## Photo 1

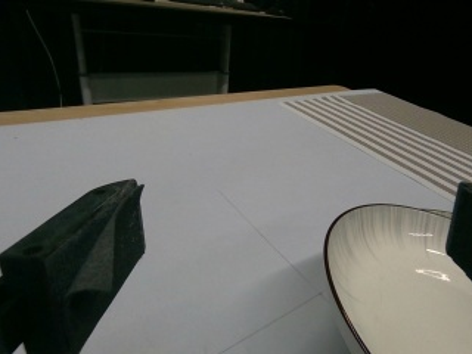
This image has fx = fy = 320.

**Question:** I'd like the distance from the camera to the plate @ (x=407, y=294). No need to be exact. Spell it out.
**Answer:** twenty centimetres

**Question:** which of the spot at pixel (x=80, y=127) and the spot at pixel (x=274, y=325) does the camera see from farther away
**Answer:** the spot at pixel (x=80, y=127)

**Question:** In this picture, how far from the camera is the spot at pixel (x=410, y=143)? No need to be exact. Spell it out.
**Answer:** forty-five centimetres

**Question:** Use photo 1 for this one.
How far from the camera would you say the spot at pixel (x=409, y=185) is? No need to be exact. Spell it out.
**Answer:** thirty-five centimetres

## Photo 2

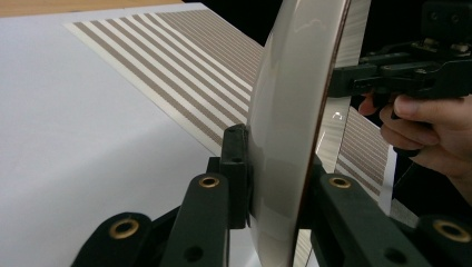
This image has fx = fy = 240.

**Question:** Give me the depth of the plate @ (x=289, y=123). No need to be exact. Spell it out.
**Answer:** seven centimetres

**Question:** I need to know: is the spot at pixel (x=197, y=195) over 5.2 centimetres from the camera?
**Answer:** yes

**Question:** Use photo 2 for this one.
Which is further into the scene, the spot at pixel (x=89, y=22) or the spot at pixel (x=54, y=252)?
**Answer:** the spot at pixel (x=89, y=22)

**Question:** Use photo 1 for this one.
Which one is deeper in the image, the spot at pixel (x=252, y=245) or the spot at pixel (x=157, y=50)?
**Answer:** the spot at pixel (x=157, y=50)

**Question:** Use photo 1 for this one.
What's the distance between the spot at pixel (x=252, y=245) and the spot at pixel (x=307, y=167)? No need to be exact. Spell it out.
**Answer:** fifteen centimetres

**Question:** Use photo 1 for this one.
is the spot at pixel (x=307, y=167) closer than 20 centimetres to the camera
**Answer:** no

